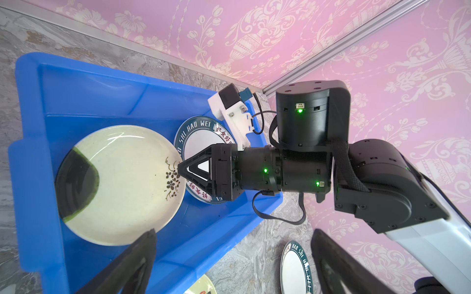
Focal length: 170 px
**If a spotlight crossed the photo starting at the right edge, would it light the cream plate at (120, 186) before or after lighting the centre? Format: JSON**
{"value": "after"}

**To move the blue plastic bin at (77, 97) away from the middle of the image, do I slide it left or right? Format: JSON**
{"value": "left"}

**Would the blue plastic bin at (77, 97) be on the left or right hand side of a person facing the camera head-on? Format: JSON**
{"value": "right"}

